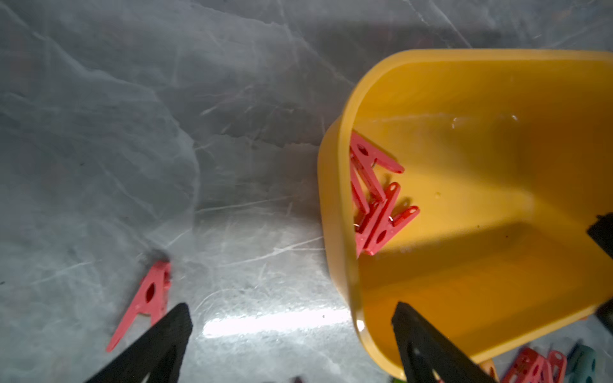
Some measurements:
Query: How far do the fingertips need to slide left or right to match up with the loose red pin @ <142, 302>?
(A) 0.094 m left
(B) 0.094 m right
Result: (A)
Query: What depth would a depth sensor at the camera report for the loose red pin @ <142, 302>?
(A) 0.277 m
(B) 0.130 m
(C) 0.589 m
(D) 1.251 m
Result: (B)
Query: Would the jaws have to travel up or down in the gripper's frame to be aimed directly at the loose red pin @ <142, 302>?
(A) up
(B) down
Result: (B)
